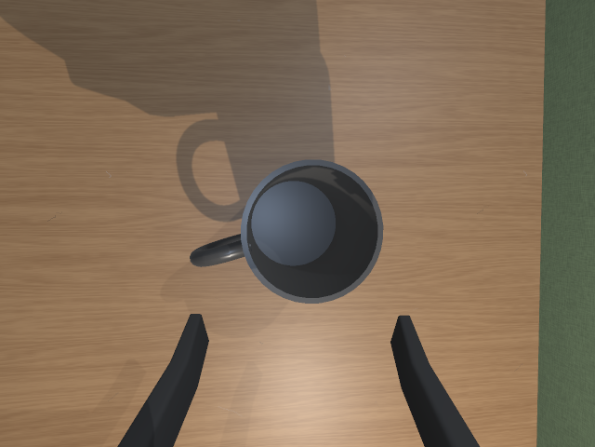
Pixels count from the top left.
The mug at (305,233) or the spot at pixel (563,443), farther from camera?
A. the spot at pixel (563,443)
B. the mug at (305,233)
A.
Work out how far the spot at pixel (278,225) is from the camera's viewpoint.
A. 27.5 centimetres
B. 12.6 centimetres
A.
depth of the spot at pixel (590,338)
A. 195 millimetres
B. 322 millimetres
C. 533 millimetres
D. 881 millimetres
C.
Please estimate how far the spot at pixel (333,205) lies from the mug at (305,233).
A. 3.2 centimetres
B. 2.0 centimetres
A.
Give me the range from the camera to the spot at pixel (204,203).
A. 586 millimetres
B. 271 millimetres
B.
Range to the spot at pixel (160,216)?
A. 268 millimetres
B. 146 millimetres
A.
